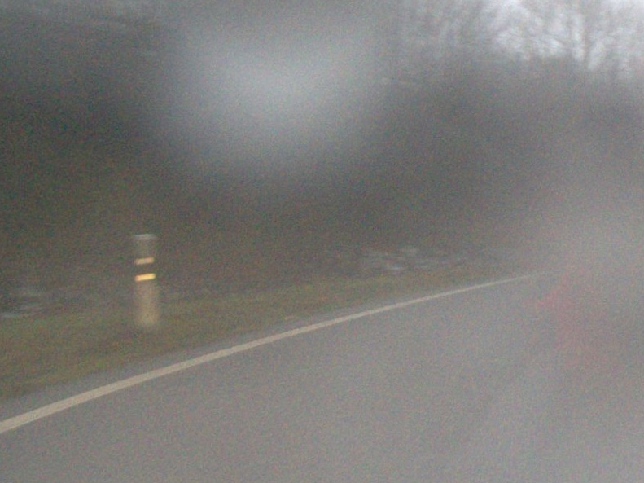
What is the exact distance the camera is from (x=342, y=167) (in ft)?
113

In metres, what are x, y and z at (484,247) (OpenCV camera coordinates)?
(4.66, 0.16, 37.65)

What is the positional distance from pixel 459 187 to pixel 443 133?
2.54 meters

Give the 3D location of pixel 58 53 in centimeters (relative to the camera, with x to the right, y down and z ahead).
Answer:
(-455, -314, 2378)

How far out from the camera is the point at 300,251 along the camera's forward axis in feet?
97.0

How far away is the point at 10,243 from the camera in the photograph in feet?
71.6

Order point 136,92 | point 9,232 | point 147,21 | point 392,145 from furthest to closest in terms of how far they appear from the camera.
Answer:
point 392,145, point 147,21, point 136,92, point 9,232

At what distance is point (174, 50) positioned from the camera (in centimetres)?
2933

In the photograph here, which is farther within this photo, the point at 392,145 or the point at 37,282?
the point at 392,145

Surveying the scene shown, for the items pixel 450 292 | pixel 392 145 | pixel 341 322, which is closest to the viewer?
pixel 341 322

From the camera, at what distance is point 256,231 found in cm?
2924

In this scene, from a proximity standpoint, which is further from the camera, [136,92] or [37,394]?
[136,92]

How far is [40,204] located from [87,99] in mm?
3207

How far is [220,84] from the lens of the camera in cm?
2857

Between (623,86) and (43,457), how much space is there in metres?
48.2

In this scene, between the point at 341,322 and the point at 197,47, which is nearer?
the point at 341,322

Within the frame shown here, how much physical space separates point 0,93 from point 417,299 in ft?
25.0

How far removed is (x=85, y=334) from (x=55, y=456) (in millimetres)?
5206

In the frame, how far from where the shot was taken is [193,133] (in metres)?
28.3

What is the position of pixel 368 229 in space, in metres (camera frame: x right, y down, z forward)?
(1.20, -0.30, 34.18)

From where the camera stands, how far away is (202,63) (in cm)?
2854

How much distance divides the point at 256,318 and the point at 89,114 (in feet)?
54.0

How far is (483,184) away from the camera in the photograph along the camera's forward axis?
43.0m
